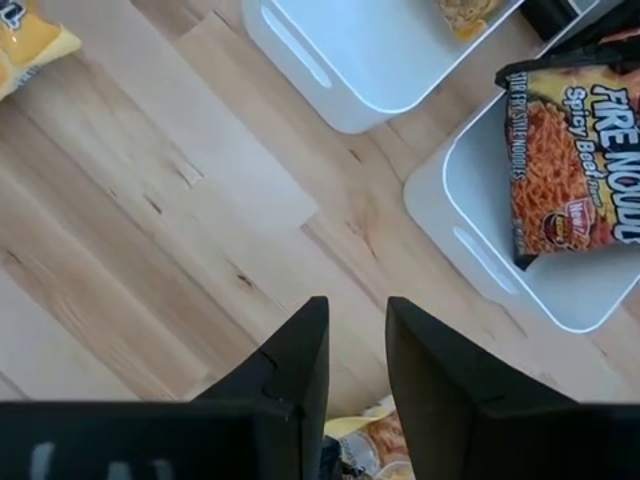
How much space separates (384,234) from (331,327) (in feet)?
0.255

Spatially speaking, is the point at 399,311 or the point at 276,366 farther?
the point at 399,311

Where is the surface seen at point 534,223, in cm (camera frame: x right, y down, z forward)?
(14.7, -1.1, 29.5)

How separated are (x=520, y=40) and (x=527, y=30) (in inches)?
0.44

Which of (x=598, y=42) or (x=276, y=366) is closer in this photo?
(x=276, y=366)

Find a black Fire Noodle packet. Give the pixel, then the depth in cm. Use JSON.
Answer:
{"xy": [614, 140], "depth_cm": 24.5}

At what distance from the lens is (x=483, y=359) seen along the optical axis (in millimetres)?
71

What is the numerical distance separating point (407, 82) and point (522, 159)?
0.099m

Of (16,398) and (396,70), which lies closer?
(16,398)

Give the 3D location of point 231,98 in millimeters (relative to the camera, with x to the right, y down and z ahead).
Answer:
(-61, -98, 296)

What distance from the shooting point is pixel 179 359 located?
28.4cm

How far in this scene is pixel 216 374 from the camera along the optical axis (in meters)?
0.289

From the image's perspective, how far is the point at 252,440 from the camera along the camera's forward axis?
0.038 metres

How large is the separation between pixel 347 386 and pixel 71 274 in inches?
7.85

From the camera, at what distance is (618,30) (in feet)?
0.890

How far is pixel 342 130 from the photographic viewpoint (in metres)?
0.301

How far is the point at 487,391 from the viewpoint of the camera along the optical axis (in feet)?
0.200

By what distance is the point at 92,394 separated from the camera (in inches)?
10.75
